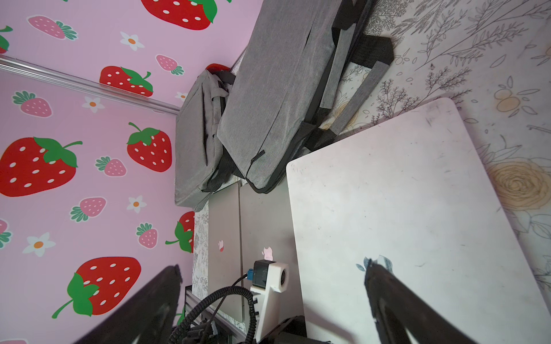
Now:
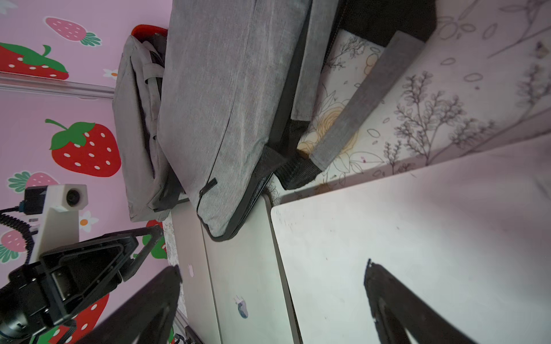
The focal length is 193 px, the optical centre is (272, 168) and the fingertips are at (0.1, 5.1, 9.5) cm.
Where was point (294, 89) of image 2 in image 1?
[322, 90]
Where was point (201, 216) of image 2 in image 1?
[248, 178]
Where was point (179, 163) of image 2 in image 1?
[235, 146]
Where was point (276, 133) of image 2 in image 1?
[309, 115]
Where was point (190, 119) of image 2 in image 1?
[249, 117]
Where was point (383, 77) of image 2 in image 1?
[371, 81]
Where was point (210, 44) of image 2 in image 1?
[271, 70]
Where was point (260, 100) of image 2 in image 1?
[302, 96]
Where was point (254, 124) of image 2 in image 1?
[296, 110]
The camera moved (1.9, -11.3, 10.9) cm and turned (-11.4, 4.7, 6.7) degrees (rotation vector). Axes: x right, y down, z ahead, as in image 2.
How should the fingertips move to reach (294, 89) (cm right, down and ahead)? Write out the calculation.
Same point in image 1: (322, 90)
Lens distortion: small, but non-square pixels can throw off triangulation
Estimated depth ≈ 16.5 cm
Right of the camera ≈ 1.9 cm
Down from the camera ≈ -6.3 cm
From the fingertips = (right, down, depth) − fingertips = (1.9, -6.3, 16.5) − (0.1, 5.1, 9.5) = (1.8, -11.4, 7.0) cm
Between the fingers? no
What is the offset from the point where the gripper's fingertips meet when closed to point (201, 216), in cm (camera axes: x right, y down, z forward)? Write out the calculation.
Same point in image 1: (248, 178)
Lens distortion: small
Corrected for the turn = (248, 178) rotated by (11.4, -4.7, -6.7) degrees = (231, 143)
Parallax in y = 143 − 216 = -73 px
Pixels from centre = 143 − 168 = -25 px
Depth = (focal length × move down − pixels from centre × move ahead) ÷ parallax = (193 × (-11.3) − (-25) × 10.9) ÷ (-73) = (-2180.9 − (-272.5)) ÷ (-73) = -1908.4 ÷ (-73) = 26.1 cm
Right of the camera ≈ -9.6 cm
Down from the camera ≈ 6.0 cm
From the fingertips = (right, down, depth) − fingertips = (-9.6, 6.0, 26.1) − (0.1, 5.1, 9.5) = (-9.7, 0.9, 16.6) cm
Between the fingers? no
